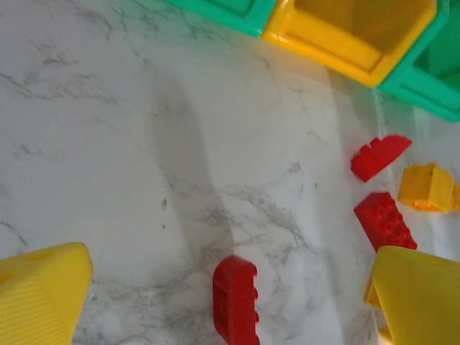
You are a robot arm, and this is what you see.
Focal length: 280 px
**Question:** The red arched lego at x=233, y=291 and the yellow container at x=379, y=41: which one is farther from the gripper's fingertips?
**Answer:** The yellow container

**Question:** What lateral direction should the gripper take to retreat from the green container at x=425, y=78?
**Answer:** Left

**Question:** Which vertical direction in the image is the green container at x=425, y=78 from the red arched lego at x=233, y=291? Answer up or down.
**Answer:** Up

